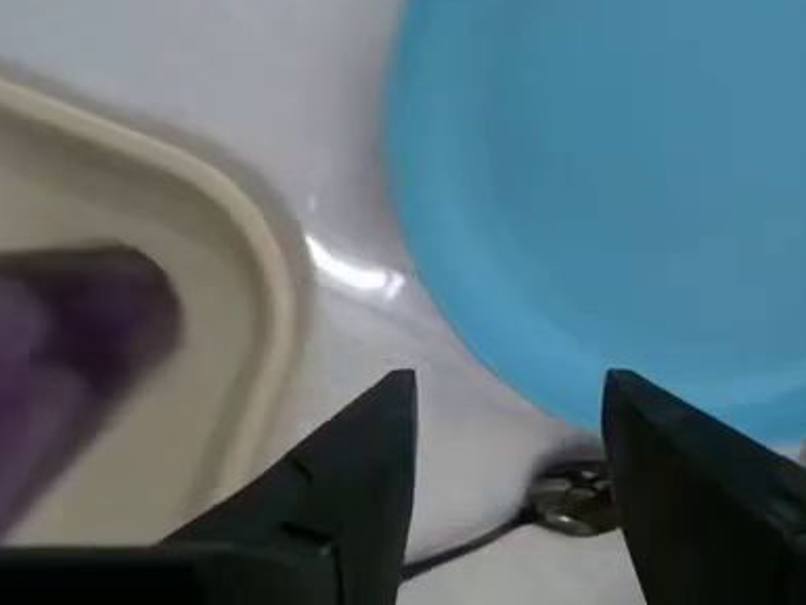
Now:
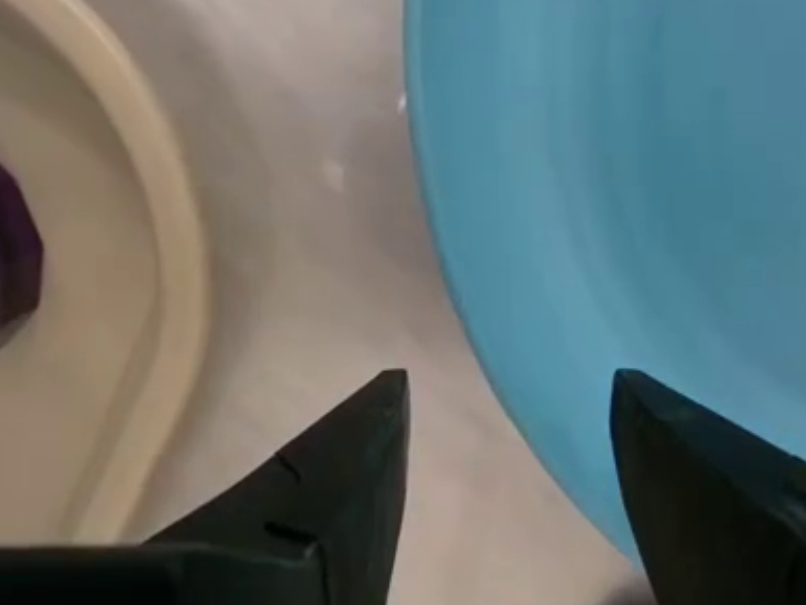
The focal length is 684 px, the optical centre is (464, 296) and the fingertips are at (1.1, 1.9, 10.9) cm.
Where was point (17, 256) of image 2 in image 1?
[172, 312]
